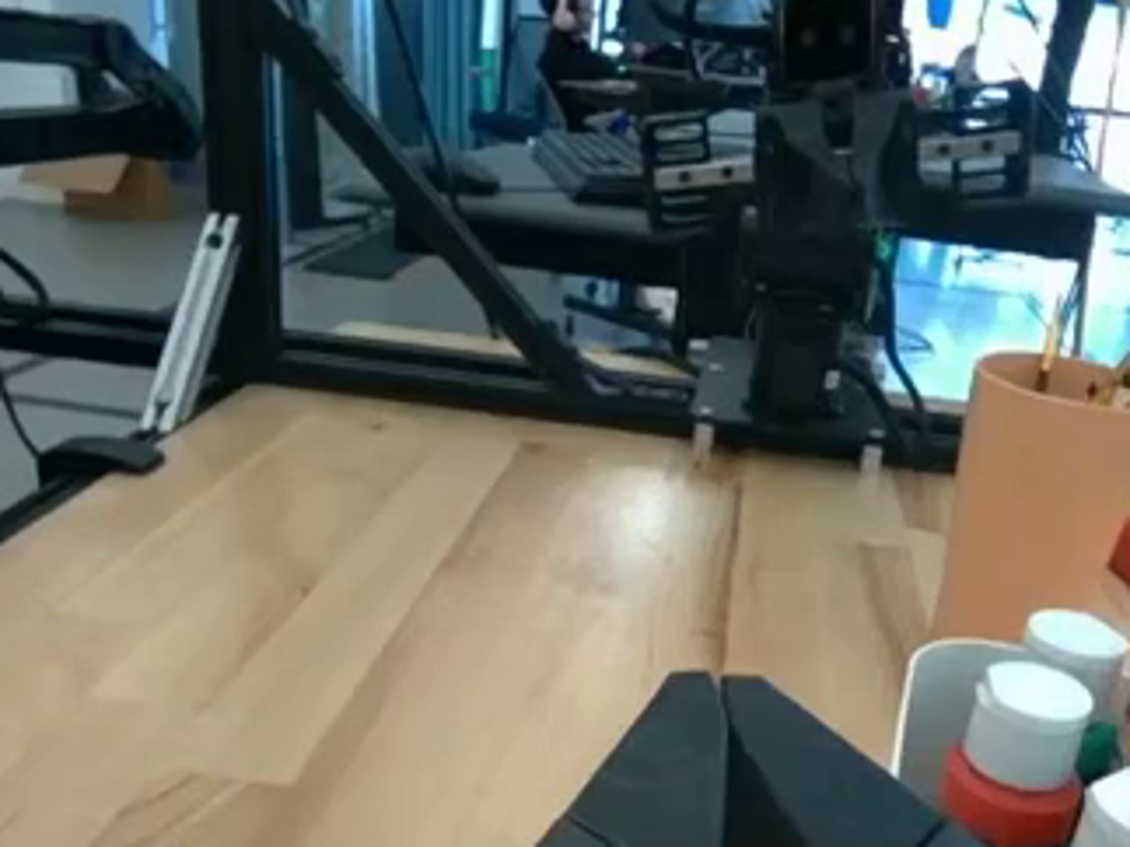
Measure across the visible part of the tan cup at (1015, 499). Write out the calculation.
True size ≈ 6.4 cm
Edges: (957, 490), (1123, 516)
Size in the image = sqrt((1123 - 957)^2 + (516 - 490)^2) = 168 px
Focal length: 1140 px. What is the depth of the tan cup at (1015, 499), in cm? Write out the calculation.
Distance from the camera = focal length * true size / size in the image = 1140 * 6.4 / 168 = 43.4 cm
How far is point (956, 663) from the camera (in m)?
0.338
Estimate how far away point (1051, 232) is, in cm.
104.0
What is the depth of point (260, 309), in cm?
74.0
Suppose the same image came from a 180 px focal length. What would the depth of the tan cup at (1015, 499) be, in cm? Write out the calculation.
Distance from the camera = focal length * true size / size in the image = 180 * 6.4 / 168 = 6.9 cm
